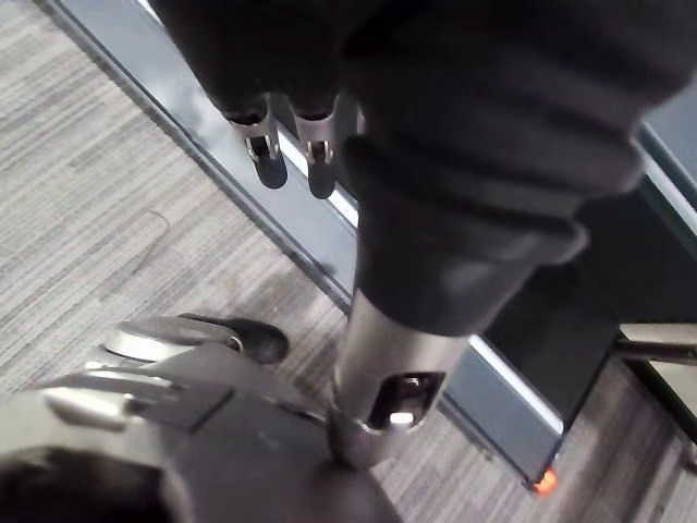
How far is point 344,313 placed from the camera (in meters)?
0.558

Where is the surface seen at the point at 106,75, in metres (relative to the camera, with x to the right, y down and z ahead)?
(-0.394, -0.306, 0.512)

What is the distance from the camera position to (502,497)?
611mm

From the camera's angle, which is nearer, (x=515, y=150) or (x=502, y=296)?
(x=515, y=150)

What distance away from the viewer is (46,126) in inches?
19.10

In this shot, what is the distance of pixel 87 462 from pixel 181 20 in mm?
119

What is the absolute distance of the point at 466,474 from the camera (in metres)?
0.598

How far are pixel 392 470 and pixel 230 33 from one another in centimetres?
63.5

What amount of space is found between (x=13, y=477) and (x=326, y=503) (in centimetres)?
8.1

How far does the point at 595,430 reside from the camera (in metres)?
0.677

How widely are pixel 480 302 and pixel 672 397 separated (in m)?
0.897

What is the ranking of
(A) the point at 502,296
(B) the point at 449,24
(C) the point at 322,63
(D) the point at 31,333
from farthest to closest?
(D) the point at 31,333 > (C) the point at 322,63 > (A) the point at 502,296 > (B) the point at 449,24

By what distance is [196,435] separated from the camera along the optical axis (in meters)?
0.076

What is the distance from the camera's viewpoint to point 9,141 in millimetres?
471

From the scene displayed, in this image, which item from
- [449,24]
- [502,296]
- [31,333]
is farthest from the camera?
[31,333]

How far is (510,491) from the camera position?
61.6 centimetres

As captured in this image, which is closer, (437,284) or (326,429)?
(437,284)

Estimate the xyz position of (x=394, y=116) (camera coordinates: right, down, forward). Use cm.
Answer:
(0.6, -2.4, 5.1)

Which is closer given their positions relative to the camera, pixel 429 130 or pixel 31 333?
pixel 429 130

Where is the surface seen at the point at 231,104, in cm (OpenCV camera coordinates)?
(-4.9, -6.4, 12.7)

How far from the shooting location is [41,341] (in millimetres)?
450

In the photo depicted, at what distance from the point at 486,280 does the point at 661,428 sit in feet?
3.251

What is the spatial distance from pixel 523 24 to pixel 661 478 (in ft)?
3.436
